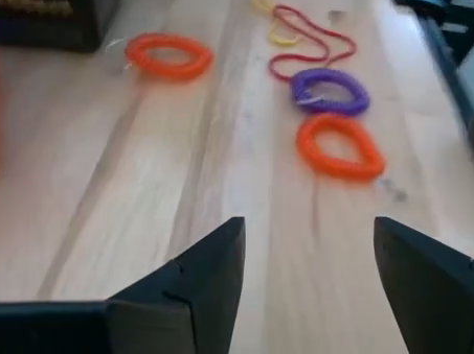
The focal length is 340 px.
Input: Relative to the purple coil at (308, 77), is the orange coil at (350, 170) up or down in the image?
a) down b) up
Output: a
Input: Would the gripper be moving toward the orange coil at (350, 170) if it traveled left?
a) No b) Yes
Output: a
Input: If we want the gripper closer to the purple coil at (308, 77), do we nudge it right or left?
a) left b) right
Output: b
